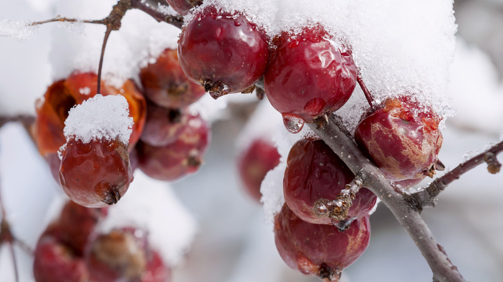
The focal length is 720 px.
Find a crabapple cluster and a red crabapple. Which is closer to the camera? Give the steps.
Crabapple cluster: pixel (147, 140), depth ≈ 17.9 cm
Red crabapple: pixel (307, 76), depth ≈ 12.7 cm
Compare the depths: 12.7 < 17.9
Closer: red crabapple
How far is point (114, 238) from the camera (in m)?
0.206
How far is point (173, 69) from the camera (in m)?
0.169
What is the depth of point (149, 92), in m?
0.170
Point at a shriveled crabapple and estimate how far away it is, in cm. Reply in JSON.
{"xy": [74, 97], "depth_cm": 16.1}
